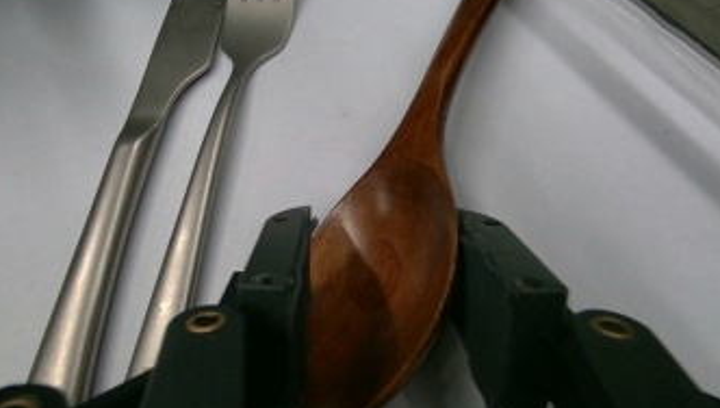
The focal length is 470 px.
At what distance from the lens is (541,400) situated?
6.7 centimetres

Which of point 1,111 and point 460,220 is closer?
point 460,220

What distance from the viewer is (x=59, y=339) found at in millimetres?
112

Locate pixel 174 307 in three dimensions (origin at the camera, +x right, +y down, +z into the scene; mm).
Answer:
(-46, 26, 115)

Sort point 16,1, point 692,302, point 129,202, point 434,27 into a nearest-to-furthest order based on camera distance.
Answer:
1. point 692,302
2. point 129,202
3. point 434,27
4. point 16,1

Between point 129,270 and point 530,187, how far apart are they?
0.106 meters

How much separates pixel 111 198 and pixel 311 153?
0.058m

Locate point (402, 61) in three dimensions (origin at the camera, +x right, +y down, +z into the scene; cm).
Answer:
(1.3, -4.3, 14.4)

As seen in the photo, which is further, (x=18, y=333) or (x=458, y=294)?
(x=18, y=333)

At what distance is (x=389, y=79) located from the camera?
14.2 centimetres

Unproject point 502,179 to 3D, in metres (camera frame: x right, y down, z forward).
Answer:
(0.036, -0.006, 0.123)

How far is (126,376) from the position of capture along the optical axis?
10.7 centimetres

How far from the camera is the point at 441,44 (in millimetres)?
140

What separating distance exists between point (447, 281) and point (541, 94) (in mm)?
76

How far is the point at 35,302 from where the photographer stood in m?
0.120

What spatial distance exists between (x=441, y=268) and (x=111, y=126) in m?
0.116

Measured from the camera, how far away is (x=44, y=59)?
16.1 cm

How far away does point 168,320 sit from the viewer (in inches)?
4.46

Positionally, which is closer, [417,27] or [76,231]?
[76,231]

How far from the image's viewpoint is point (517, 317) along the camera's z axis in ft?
0.214

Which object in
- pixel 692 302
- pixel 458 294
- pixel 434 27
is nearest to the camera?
pixel 458 294
